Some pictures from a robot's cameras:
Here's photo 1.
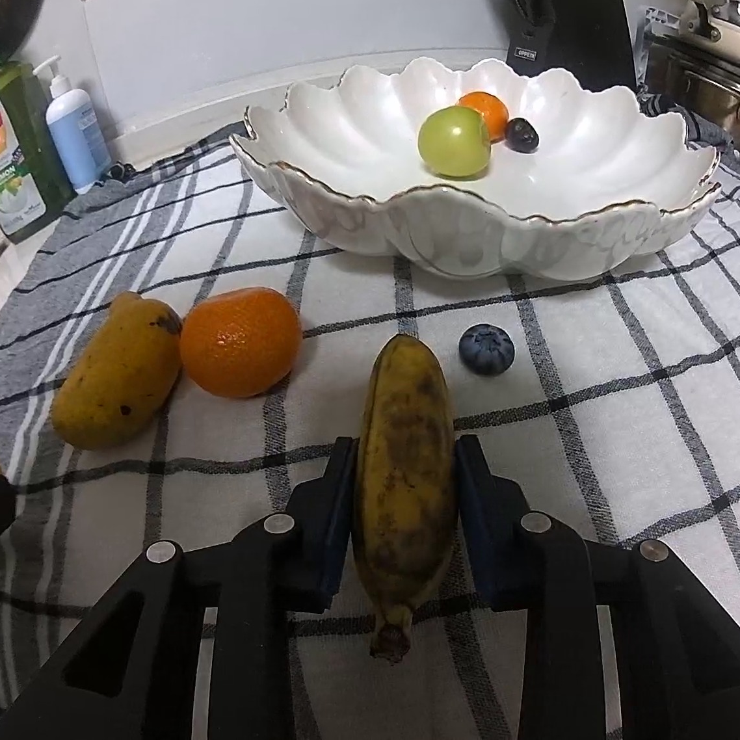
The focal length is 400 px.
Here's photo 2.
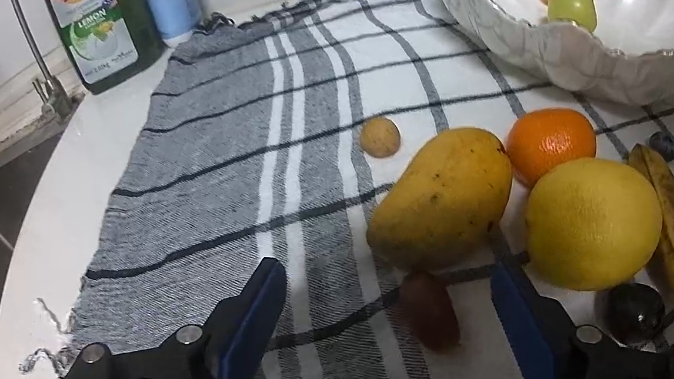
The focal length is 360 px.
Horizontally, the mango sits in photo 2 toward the right.
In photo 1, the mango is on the left.
